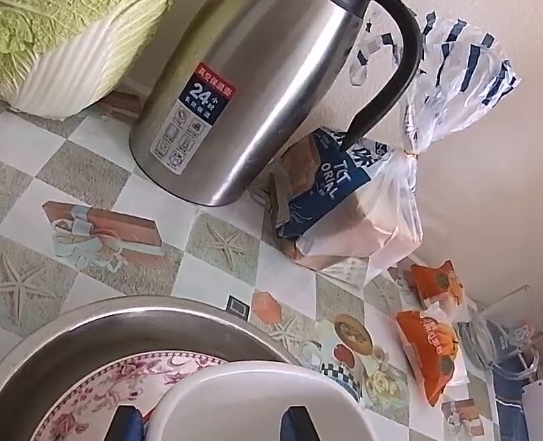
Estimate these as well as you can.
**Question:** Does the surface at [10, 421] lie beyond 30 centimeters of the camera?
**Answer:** no

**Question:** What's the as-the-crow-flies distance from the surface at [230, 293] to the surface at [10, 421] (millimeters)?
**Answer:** approximately 212 millimeters

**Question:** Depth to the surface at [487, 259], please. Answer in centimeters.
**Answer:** approximately 59 centimeters

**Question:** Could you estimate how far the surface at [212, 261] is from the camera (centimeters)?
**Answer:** approximately 34 centimeters

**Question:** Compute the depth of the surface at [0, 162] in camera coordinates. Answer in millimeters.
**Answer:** approximately 280 millimeters

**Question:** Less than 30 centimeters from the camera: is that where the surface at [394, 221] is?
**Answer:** no

